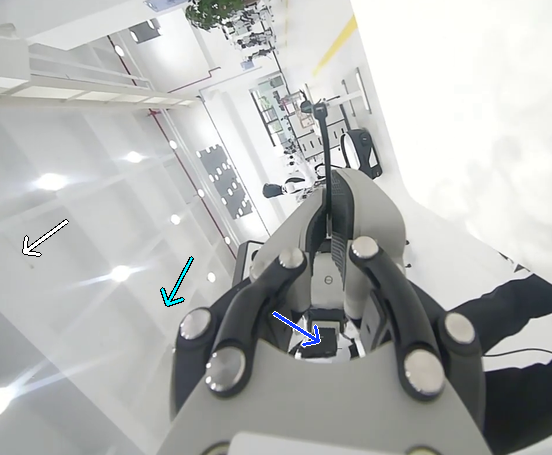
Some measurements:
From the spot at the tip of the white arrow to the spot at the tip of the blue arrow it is 485 cm.
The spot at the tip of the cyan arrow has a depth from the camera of 535 cm.
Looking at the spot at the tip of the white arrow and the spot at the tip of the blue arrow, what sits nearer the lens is the spot at the tip of the blue arrow.
